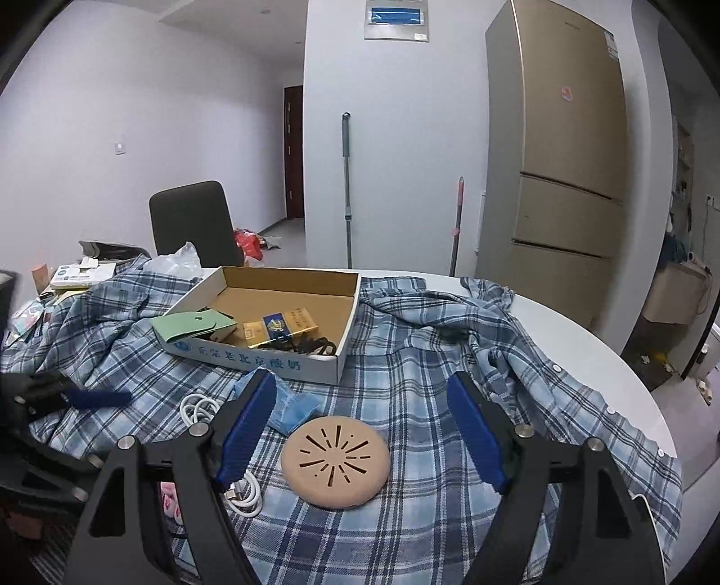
[INFO] the cardboard box near x=347, y=329 depth: 0.286 metres.
[INFO] depth diff pixel x=280, y=108 - the plaid-covered bench near x=405, y=360: 3.000 metres.
[INFO] distance from camera to pixel x=452, y=216: 1.335 metres.
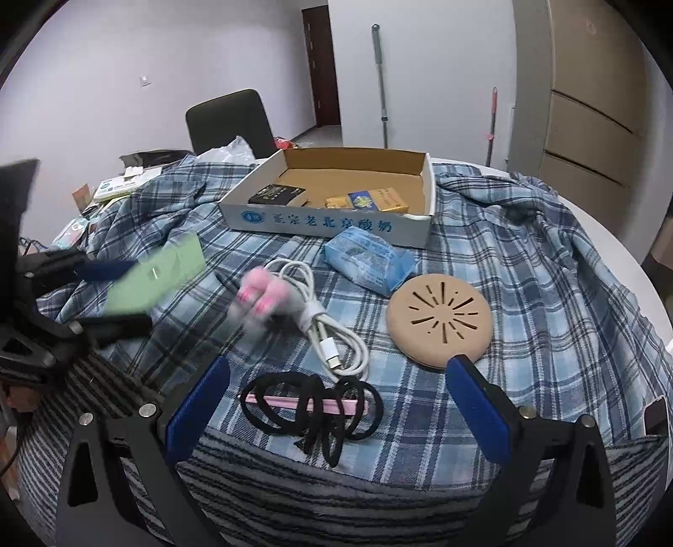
[INFO] pixel x=309, y=68 depth: 3.013 metres.
[INFO] depth diff pixel x=255, y=80 - pixel x=236, y=458: 1.991 metres.
[INFO] distance from camera to pixel x=346, y=67: 1.017 metres.
